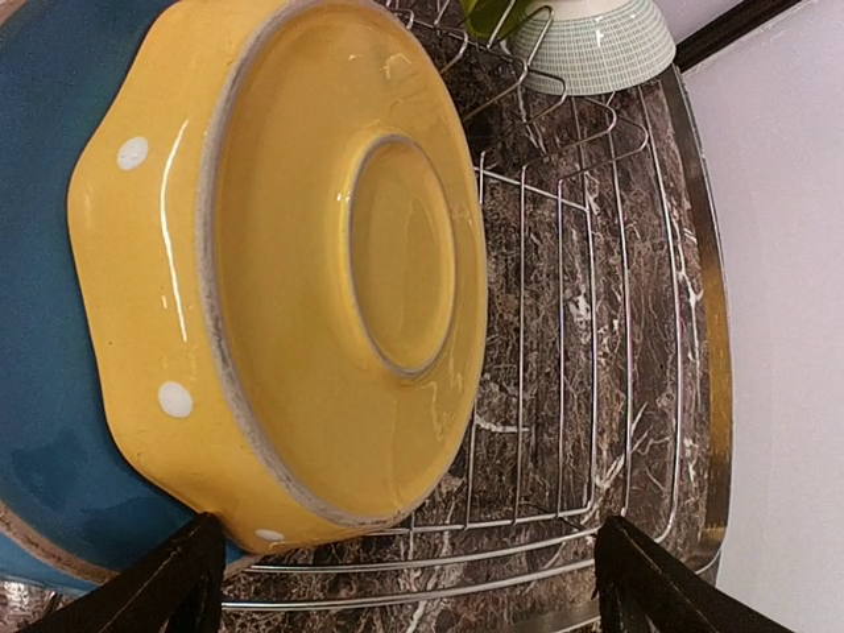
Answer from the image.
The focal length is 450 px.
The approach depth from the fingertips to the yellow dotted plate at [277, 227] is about 29 mm.
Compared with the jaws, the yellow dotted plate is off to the left.
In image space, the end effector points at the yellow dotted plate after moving up.
